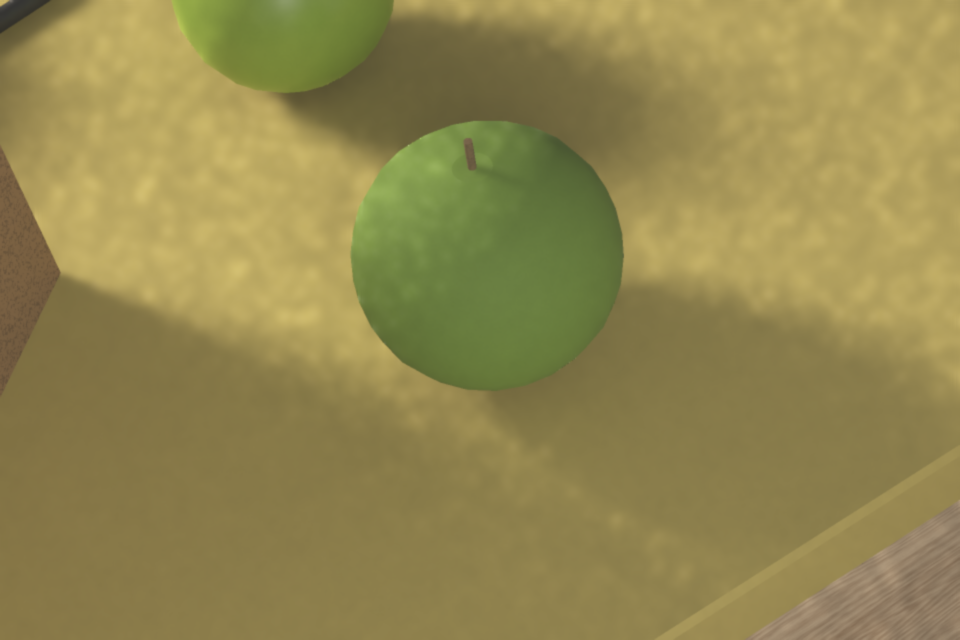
Q: Check whether point (421, 234) lies at a greater depth than point (362, 188).
A: No.
Q: Please identify which of point (793, 176) and point (820, 562) is nearest the camera. Reply in plain English.
A: Point (820, 562), it seems.
Q: i need the depth for point (856, 319)
A rough figure will do. Reply in plain English.
A: 50 cm from the camera.
Q: From this vantage point, how far off is point (100, 177)? A rough figure will do. Reply in plain English.
A: I'd estimate 58 cm.
Q: For the log: distance between point (856, 319) and point (618, 273)? A rough figure will do. Reply in plain English.
A: Close to 8 cm.
Q: Determine whether point (618, 273) is positioned at a distance of less than 20 cm from the camera.
A: No.
